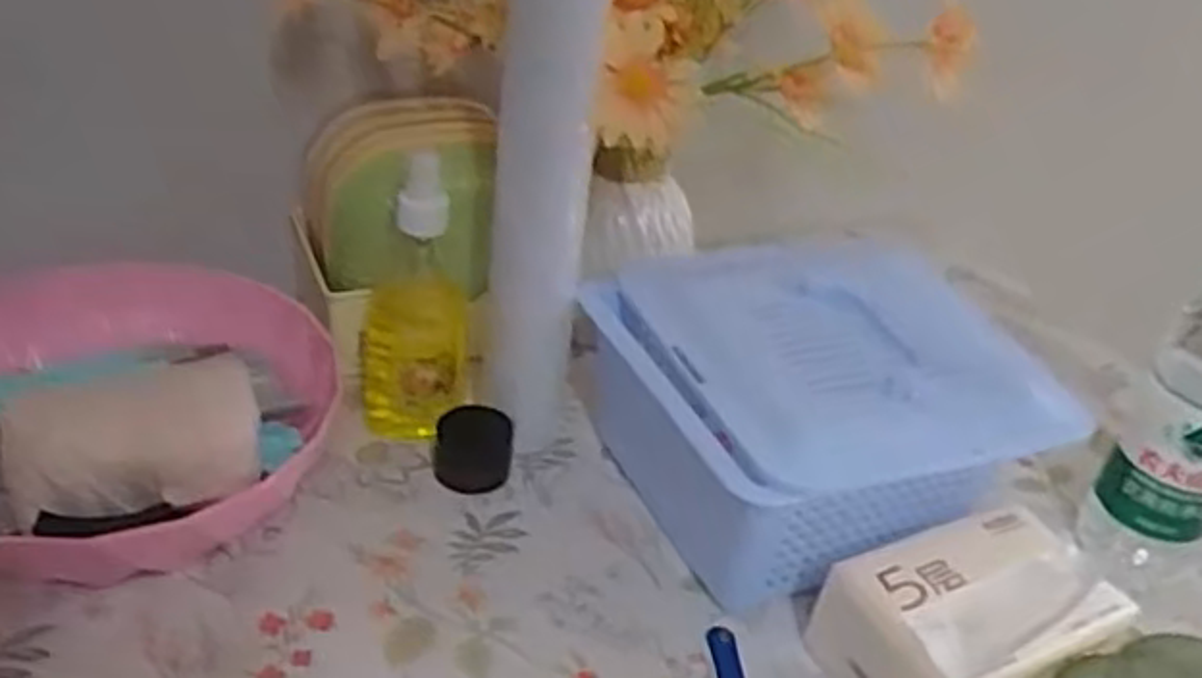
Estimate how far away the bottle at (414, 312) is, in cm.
65.2
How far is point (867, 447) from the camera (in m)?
0.59
